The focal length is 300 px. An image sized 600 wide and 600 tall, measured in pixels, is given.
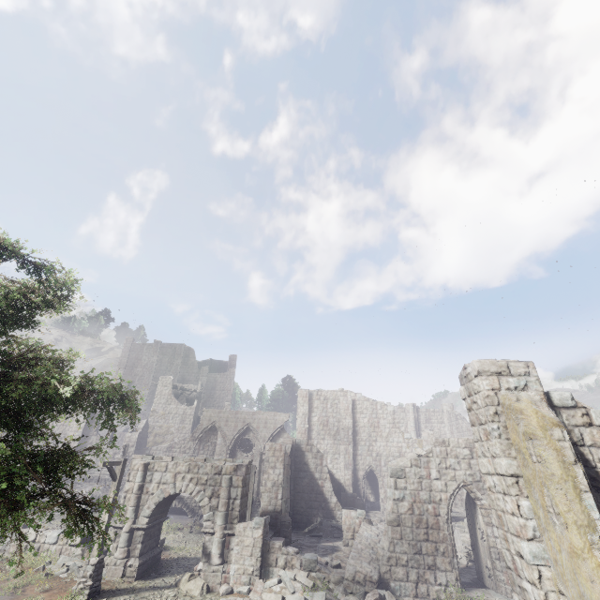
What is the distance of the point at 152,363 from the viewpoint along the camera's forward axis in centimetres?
5472

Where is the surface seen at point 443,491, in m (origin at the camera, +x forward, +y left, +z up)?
(13.99, -6.71, -8.94)

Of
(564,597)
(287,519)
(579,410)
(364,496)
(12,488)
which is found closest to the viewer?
(12,488)

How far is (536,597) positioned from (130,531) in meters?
16.2

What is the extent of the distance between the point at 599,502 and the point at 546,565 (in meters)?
1.82

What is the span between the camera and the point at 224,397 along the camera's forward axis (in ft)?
180

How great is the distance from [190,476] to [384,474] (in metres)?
23.5

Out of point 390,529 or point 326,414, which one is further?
point 326,414

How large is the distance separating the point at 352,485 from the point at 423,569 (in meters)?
19.8

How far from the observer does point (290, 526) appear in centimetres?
1820

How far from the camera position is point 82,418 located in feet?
106

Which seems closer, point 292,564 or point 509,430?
point 509,430

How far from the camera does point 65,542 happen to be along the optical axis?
47.9 feet

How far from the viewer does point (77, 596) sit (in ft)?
34.7

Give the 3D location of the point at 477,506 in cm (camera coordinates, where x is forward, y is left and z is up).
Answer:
(1405, -832, -968)

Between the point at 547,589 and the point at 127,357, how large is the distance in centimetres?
6071

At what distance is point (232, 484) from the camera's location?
15.2 meters

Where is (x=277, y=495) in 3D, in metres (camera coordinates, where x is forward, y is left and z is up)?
(18.52, 1.36, -12.06)

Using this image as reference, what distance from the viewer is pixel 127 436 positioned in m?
32.4

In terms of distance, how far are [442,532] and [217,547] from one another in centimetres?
1026

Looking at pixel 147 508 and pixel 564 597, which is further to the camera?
pixel 147 508

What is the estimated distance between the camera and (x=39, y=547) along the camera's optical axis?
14.6 meters

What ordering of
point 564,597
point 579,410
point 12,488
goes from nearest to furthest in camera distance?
point 12,488
point 564,597
point 579,410
